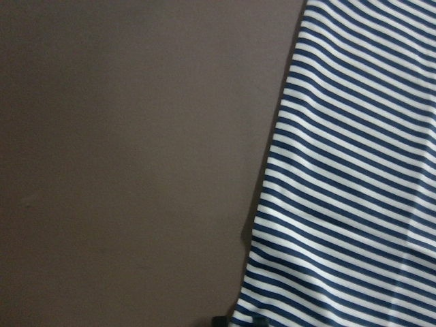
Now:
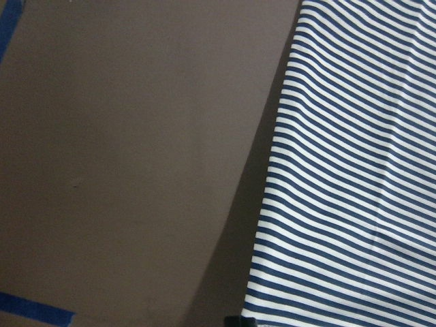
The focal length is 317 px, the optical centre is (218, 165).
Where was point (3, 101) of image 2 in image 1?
out of view
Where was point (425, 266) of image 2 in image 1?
out of view
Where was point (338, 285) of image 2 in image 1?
out of view
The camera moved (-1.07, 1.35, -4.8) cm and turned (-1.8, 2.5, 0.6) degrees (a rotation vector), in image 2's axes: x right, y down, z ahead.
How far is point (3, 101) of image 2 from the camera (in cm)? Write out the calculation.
In image 1: out of view, so can't triangulate
Estimated depth ~ 19.7 cm
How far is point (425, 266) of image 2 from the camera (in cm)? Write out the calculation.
In image 1: out of view, so can't triangulate
Estimated depth ~ 24.6 cm
